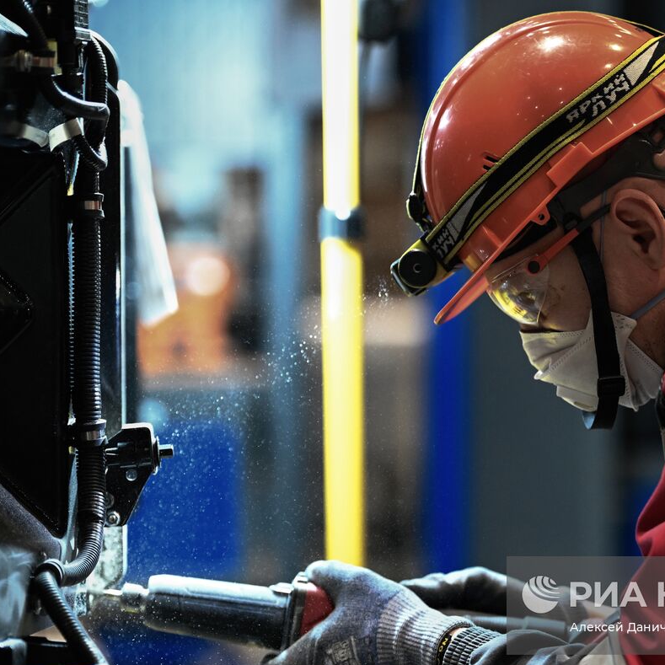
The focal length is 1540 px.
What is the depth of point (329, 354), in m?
1.38
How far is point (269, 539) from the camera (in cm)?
136.6
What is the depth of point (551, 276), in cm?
115.1
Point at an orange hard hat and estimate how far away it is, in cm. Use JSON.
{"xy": [532, 132], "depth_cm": 112.9}
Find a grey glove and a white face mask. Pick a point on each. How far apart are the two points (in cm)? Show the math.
Grey glove: pixel (365, 646), depth ~ 116.4 cm
White face mask: pixel (581, 357), depth ~ 116.9 cm
Gap in the image plane ~ 27.1 cm
Depth gap = 116.9 - 116.4 = 0.5 cm
Distance = sqrt(gap in the image plane**2 + depth gap**2) = sqrt(27.1**2 + 0.5**2) = 27.1 cm
